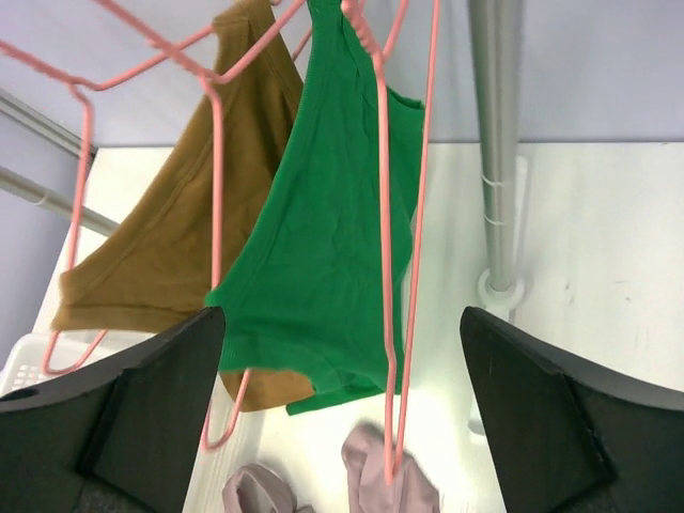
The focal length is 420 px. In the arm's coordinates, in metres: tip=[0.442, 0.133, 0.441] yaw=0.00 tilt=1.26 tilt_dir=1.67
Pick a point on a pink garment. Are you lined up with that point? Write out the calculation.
Pink garment: pixel (412, 494)
Going straight down, the gripper lands at: (442, 394)
Error right in the picture ≈ -0.043 m
Error up in the picture ≈ -0.112 m
Picture right, in the arm's axes = (cos(yaw), sin(yaw)) = (cos(0.00), sin(0.00)) = (1.000, 0.000)
Picture up, in the arm's axes = (-sin(yaw), cos(yaw)) = (0.000, 1.000)
Move = error right * picture right + error up * picture up = -0.043 * (1.000, 0.000) + (-0.112) * (0.000, 1.000) = (-0.043, -0.112) m
Goal = tip + move = (0.442, 0.133) + (-0.043, -0.112) = (0.399, 0.021) m
Distance to move = sqrt((-0.043)^2 + (-0.112)^2) = 0.120 m
Lined up (within 0.02 m)? 0.120 >= 0.02, so no
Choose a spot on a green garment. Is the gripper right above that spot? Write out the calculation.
Green garment: pixel (300, 294)
Going straight down, the gripper lands at: (442, 394)
Error right in the picture ≈ -0.076 m
Error up in the picture ≈ 0.056 m
Picture right, in the arm's axes = (cos(yaw), sin(yaw)) = (cos(0.00), sin(0.00)) = (1.000, 0.000)
Picture up, in the arm's axes = (-sin(yaw), cos(yaw)) = (0.000, 1.000)
Move = error right * picture right + error up * picture up = -0.076 * (1.000, 0.000) + 0.056 * (0.000, 1.000) = (-0.076, 0.056) m
Goal = tip + move = (0.442, 0.133) + (-0.076, 0.056) = (0.366, 0.189) m
Distance to move = sqrt((-0.076)^2 + 0.056^2) = 0.094 m
Lined up (within 0.02 m)? 0.094 >= 0.02, so no
